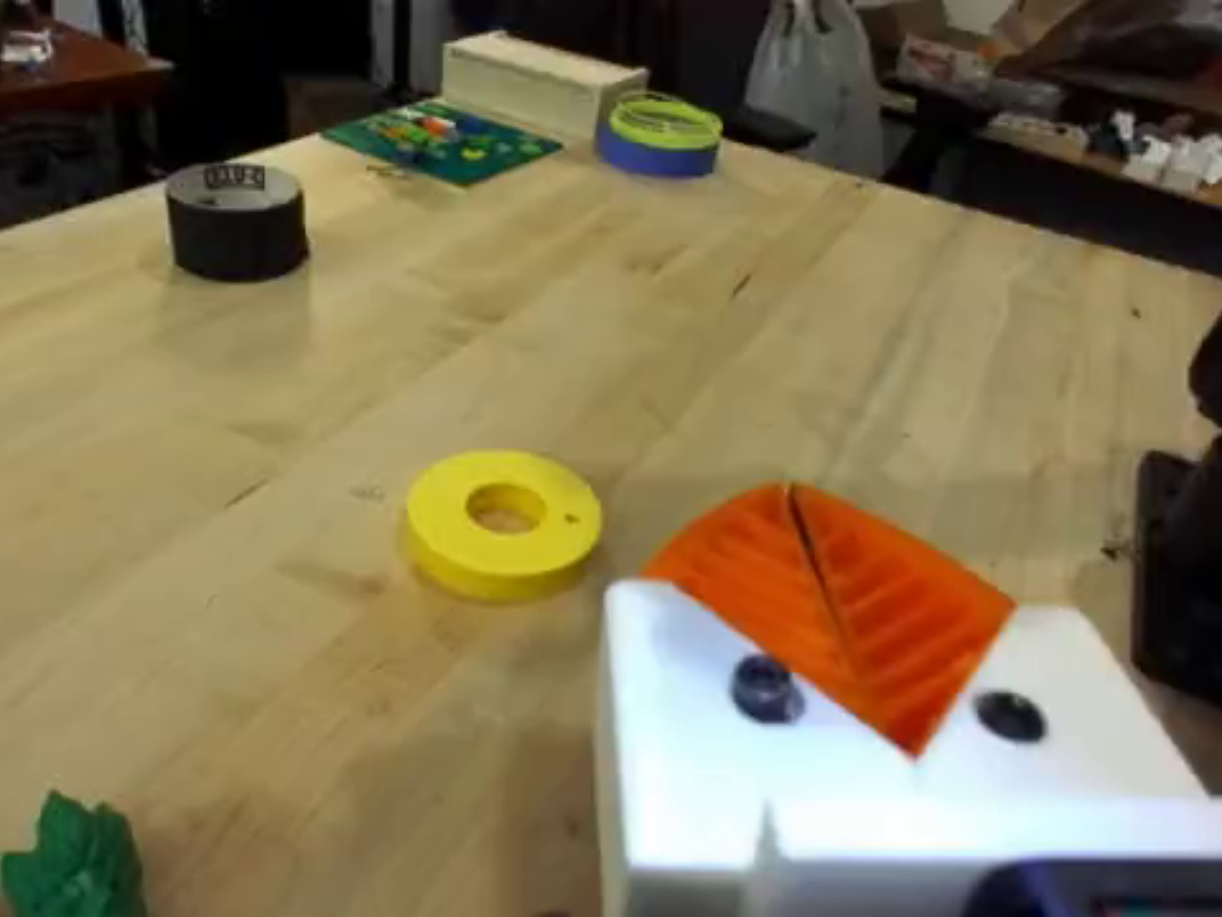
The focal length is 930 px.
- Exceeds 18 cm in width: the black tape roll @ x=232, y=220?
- No
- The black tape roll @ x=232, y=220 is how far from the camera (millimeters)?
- 574 mm
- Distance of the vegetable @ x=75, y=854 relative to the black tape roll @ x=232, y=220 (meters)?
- 0.413 m
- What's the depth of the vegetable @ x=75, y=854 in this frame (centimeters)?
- 26.1 cm
